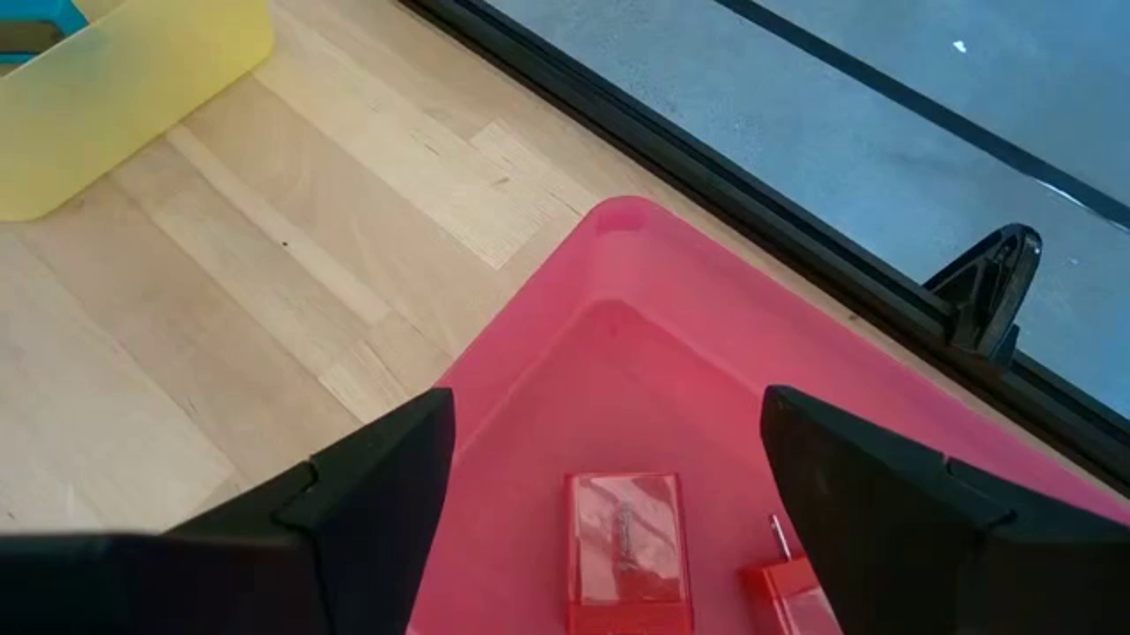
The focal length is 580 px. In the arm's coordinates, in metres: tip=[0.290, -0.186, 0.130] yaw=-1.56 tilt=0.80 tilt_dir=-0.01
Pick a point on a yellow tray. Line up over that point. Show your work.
Yellow tray: at (124, 78)
Spot straight below the gripper: (584, 498)
Gap right in the picture ≈ -0.218 m
Gap up in the picture ≈ 0.188 m
Picture right, in the arm's axes = (cos(yaw), sin(yaw)) = (cos(-1.56), sin(-1.56)) = (0.011, -1.000)
Picture up, in the arm's axes = (-sin(yaw), cos(yaw)) = (1.000, 0.011)
Move = gap right * picture right + gap up * picture up = -0.218 * (0.011, -1.000) + 0.188 * (1.000, 0.011) = (0.186, 0.220) m
Goal = tip + move = (0.290, -0.186) + (0.186, 0.220) = (0.476, 0.034) m
Length of the move = sqrt(0.186^2 + 0.220^2) = 0.288 m
Lined up to begin with (within 0.02 m)? 0.288 >= 0.02, so no
